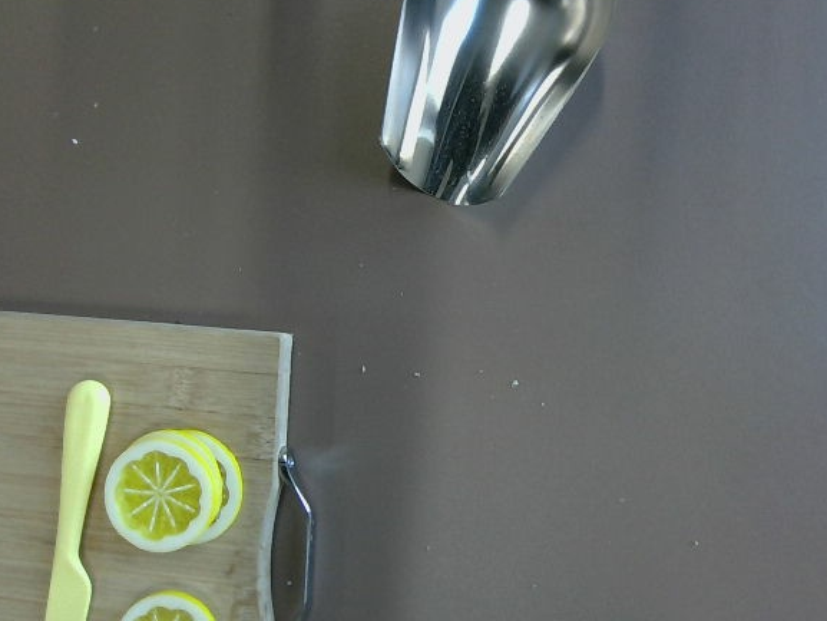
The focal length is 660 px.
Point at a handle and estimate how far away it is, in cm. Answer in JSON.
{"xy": [88, 397], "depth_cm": 34.2}
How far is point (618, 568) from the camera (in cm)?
33.9
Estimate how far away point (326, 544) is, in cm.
35.3
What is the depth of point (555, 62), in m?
0.313
